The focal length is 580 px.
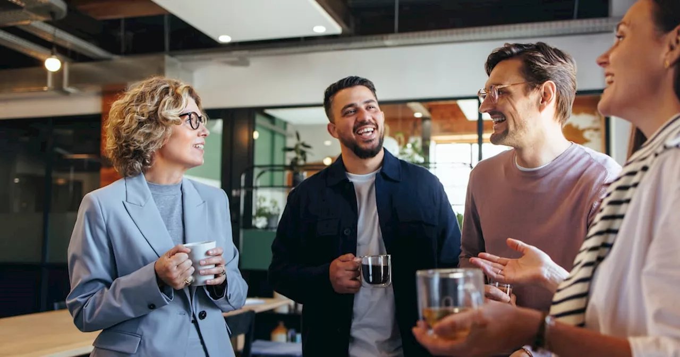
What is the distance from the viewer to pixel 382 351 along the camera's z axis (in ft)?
7.03

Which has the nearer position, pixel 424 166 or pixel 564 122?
pixel 564 122

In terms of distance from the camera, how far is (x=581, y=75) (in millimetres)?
5426

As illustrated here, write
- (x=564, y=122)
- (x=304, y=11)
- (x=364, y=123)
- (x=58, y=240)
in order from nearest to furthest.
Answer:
(x=564, y=122)
(x=364, y=123)
(x=304, y=11)
(x=58, y=240)

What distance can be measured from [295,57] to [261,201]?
161 cm

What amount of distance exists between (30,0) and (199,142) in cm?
320

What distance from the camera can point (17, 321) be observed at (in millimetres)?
3471

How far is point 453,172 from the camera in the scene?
583 cm

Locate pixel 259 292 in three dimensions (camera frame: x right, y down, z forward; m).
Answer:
(-0.88, 1.25, 6.38)

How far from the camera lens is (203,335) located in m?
2.07

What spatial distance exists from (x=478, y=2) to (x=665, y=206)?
17.4 feet

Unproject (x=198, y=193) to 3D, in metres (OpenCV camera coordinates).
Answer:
(-0.56, 0.06, 2.30)

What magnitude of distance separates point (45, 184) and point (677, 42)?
741 centimetres

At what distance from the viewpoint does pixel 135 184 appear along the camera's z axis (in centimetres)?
216

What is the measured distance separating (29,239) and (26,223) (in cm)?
21

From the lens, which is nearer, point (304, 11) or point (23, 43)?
point (304, 11)

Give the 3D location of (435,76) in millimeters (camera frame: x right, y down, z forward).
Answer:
(960, -1019, 5824)

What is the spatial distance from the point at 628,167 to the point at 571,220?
0.72 meters

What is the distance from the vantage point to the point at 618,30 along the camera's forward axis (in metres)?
1.20

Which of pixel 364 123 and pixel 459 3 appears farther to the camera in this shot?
pixel 459 3

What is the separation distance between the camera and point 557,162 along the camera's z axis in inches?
74.5

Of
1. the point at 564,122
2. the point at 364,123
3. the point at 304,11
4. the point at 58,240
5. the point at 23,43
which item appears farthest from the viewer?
the point at 58,240

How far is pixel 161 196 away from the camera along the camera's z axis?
87.7 inches
